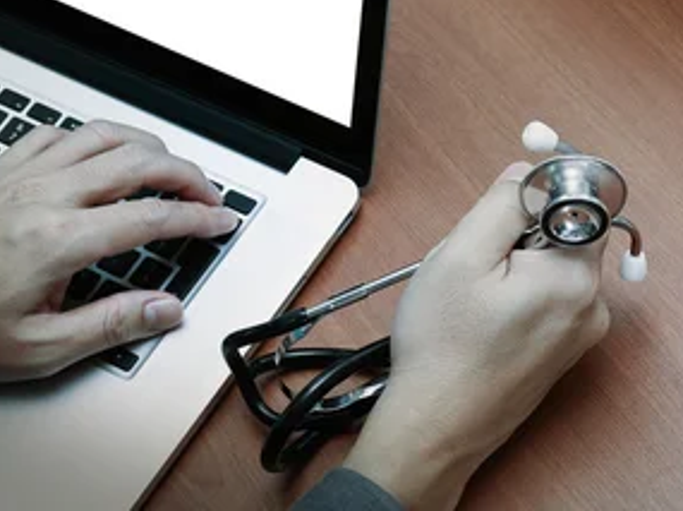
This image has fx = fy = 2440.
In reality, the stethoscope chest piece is 4.8 cm wide.
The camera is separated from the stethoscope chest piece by 109.0 cm.
